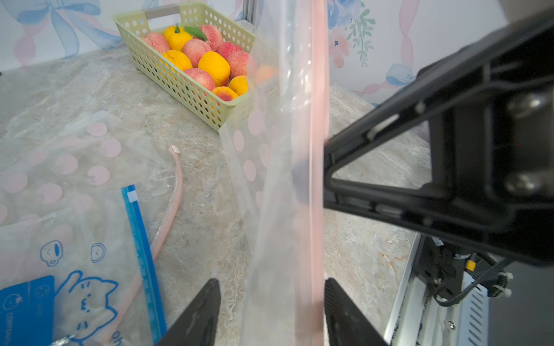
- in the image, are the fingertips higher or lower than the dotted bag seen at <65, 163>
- lower
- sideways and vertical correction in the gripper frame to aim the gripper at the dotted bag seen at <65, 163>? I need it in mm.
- left: 296 mm / down: 22 mm
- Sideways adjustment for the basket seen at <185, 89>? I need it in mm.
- left: 156 mm
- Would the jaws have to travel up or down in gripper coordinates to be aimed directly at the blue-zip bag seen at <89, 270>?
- down
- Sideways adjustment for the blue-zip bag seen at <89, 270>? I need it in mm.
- left: 209 mm
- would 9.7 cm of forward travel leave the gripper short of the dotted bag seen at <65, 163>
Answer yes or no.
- yes
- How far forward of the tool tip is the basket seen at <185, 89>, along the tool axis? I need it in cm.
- 31.1 cm
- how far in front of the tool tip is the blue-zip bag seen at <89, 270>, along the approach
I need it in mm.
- 90 mm
